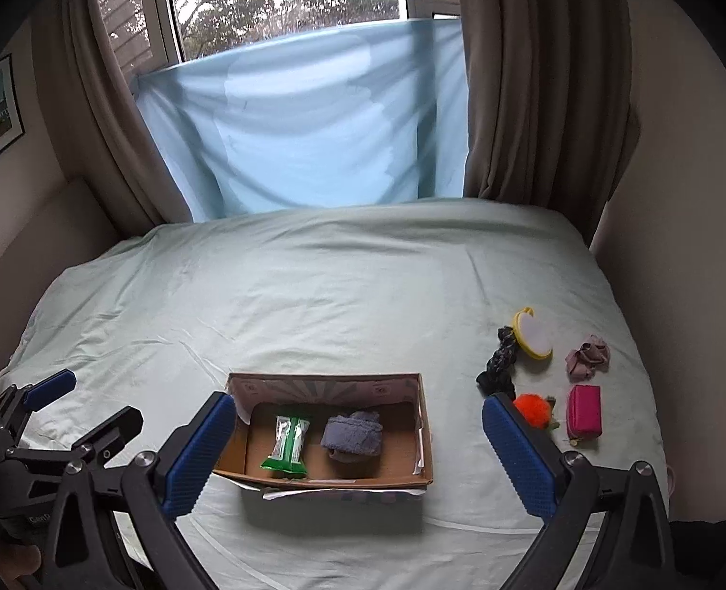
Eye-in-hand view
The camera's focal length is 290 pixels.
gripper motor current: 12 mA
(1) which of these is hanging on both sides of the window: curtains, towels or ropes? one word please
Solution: curtains
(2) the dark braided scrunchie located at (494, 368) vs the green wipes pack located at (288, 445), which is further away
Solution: dark braided scrunchie
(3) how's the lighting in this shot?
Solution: dim, with daylight from the window
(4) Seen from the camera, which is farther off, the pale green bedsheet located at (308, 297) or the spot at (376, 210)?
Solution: spot at (376, 210)
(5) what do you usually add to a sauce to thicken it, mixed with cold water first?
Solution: cornstarch
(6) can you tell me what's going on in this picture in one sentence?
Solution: a two-armed gripper setup with blue pads is facing a bed that has an open box and a few small items on it, with a partly covered window behind.
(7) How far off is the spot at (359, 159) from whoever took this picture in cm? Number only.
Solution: 100.1
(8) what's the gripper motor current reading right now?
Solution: 12 mA
